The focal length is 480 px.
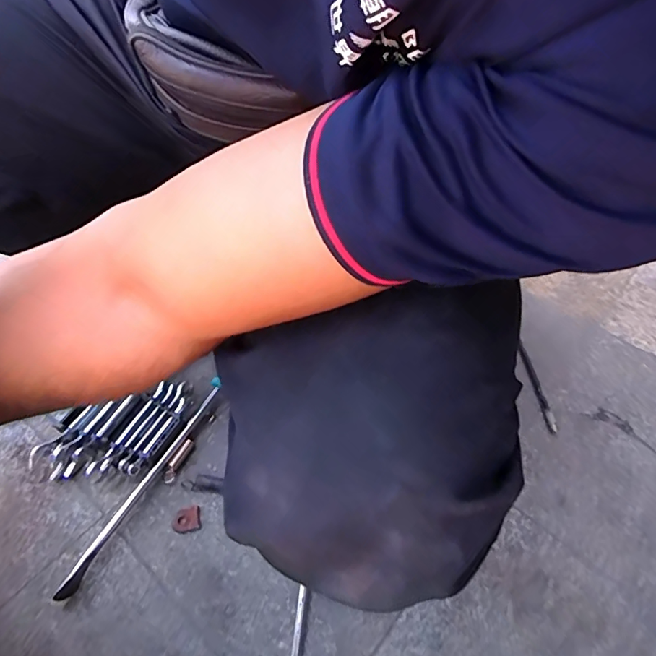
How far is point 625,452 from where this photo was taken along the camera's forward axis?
0.560 metres

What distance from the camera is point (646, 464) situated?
0.562 metres

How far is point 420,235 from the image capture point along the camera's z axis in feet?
0.567

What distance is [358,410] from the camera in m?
0.198

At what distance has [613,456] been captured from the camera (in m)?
0.565

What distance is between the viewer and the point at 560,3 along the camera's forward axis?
125 millimetres

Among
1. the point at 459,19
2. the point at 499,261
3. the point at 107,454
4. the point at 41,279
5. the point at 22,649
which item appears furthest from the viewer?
the point at 107,454

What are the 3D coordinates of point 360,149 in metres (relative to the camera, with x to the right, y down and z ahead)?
(0.011, -0.063, 0.171)

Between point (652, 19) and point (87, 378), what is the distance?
274 mm

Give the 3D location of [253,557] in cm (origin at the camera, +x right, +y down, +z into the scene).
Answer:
(-7.8, 24.0, 50.3)

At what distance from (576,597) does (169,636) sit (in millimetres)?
398

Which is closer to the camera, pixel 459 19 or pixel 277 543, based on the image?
pixel 459 19

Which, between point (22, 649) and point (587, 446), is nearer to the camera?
point (22, 649)

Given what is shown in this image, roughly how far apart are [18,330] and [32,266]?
0.115ft

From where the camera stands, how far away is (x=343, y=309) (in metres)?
0.221

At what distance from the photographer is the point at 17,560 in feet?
1.659

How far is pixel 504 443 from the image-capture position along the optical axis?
0.223 meters

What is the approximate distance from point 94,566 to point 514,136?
55.5cm

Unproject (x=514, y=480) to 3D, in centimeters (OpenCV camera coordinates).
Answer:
(8.5, 6.9, 21.9)

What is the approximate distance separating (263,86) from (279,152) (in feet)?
0.509

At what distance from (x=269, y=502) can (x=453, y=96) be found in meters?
0.165

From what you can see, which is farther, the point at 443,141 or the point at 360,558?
the point at 360,558

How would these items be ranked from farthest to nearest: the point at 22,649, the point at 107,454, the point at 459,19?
the point at 107,454 > the point at 22,649 > the point at 459,19
